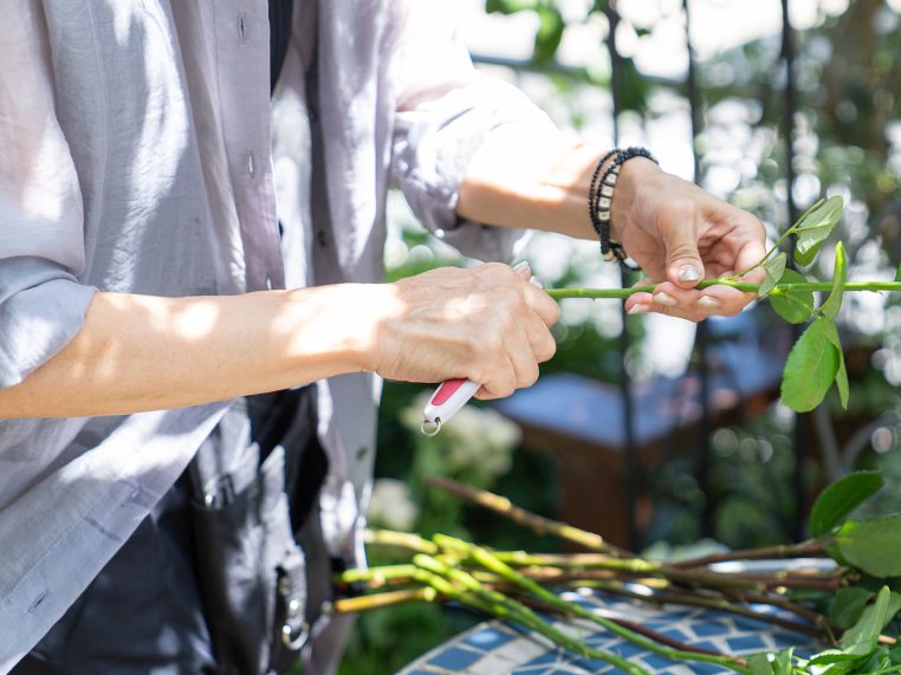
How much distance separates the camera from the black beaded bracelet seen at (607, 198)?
117.2 cm.
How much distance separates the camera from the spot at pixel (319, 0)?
116.6 cm.
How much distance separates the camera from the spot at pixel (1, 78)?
94.2 cm.
